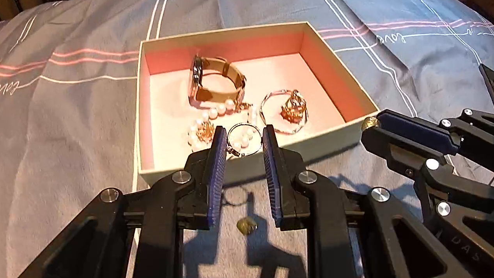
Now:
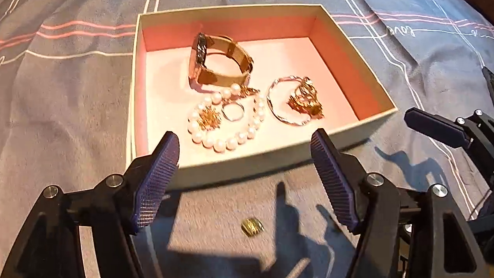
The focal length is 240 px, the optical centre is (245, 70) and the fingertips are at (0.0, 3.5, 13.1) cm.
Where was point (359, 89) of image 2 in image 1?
[346, 97]
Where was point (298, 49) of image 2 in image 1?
[289, 65]
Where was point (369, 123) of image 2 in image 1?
[351, 126]
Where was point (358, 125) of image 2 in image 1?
[339, 128]
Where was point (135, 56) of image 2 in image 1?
[139, 79]
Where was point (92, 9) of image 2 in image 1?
[99, 38]
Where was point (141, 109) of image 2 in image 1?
[146, 125]
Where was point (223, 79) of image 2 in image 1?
[218, 96]
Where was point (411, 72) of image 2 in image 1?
[402, 77]
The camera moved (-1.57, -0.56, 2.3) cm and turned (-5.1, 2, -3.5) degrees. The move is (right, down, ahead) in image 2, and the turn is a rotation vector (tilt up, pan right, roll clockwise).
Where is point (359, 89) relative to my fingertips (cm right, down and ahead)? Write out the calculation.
Match in image 1: (346, 97)
Lens distortion: too large to triangulate
Depth by eye ≈ 21.1 cm
Right of the camera ≈ 10.9 cm
Down from the camera ≈ 1.8 cm
From the fingertips = (right, down, depth) - fingertips = (10.9, 1.8, 21.1) - (0.0, 3.5, 13.1) = (10.9, -1.7, 8.0) cm
Between the fingers? no
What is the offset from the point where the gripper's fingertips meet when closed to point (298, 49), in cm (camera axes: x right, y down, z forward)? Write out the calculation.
Match in image 1: (289, 65)
Lens distortion: small
With the camera's turn undone = (289, 65) rotated by (5.1, -2, 3.5) degrees = (281, 46)
Disparity in x = 281 - 298 = -17 px
Pixels from centre = 281 - 245 = 36 px
Depth = (focal length × move right - pixels from centre × move ahead) / disparity = (240 × (-1.57) - 36 × 2.3) / (-17) = (-376.8 - 82.8) / (-17) = -459.6 / (-17) = 27.0 cm
Right of the camera = (x - centre x) × depth / focal length = (298 - 245) × 27.0 / 240 = 6.0 cm
Down from the camera = (y - centre y) × depth / focal length = (49 - 70) × 27.0 / 240 = -2.4 cm
From the fingertips = (right, down, depth) - fingertips = (6.0, -2.4, 27.0) - (0.0, 3.5, 13.1) = (6.0, -5.9, 13.9) cm
Between the fingers? no
